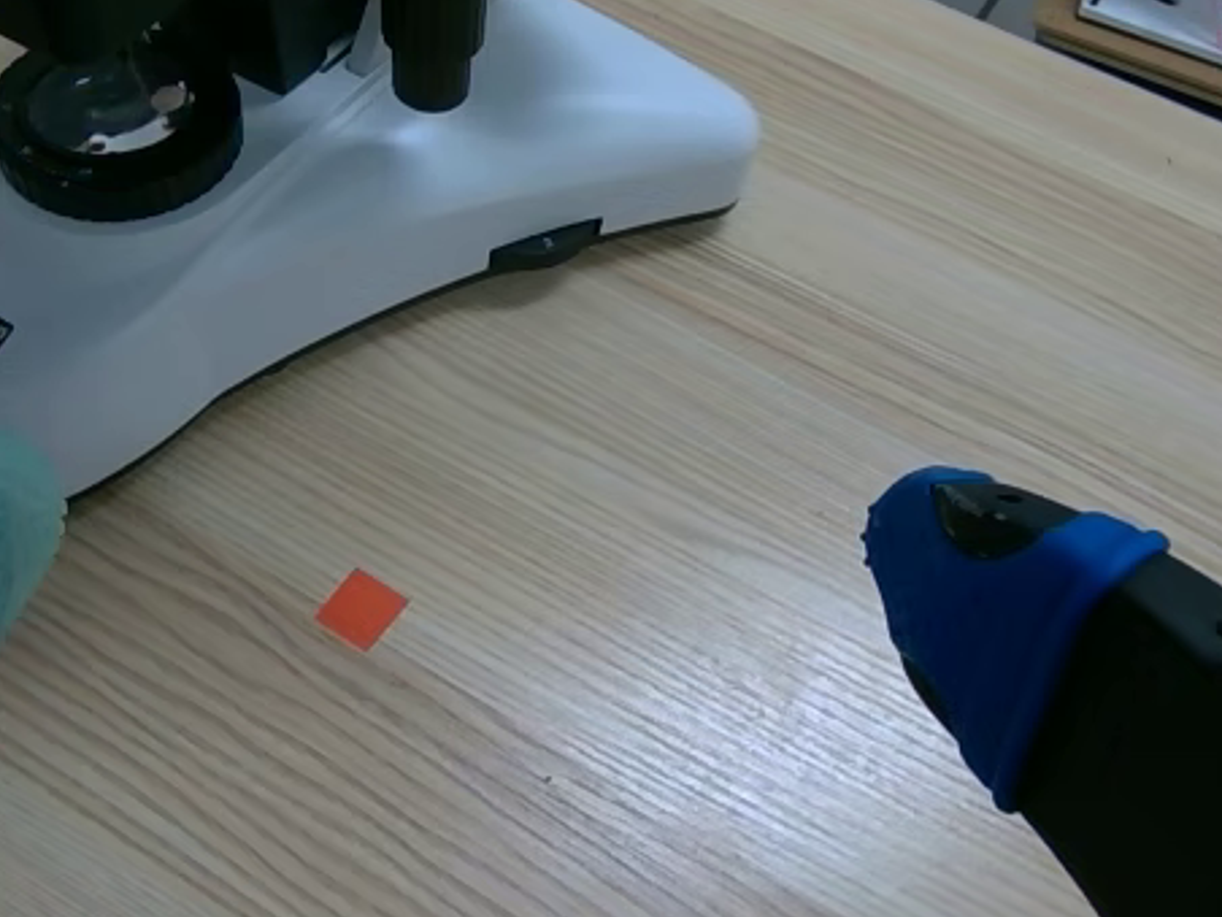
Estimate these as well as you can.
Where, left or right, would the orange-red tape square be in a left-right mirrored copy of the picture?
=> right
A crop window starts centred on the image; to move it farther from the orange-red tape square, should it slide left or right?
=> right
